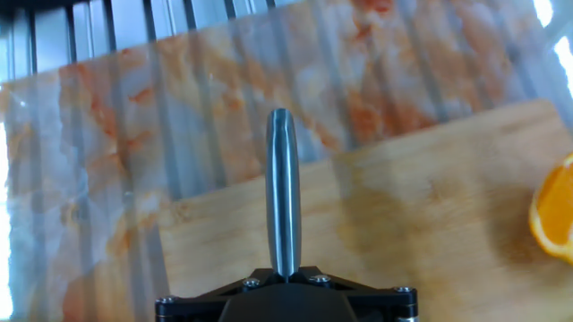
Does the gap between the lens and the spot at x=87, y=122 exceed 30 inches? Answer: no
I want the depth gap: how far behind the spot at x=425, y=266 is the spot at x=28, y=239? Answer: My estimate is 2 inches.
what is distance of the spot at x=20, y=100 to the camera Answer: Maybe 15 inches.
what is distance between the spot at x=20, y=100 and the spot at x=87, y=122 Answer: Estimated: 3 inches.
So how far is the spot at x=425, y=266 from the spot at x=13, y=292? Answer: Estimated: 13 inches.
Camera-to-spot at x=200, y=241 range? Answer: Its depth is about 13 inches.
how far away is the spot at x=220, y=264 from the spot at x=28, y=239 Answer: The distance is about 7 inches.
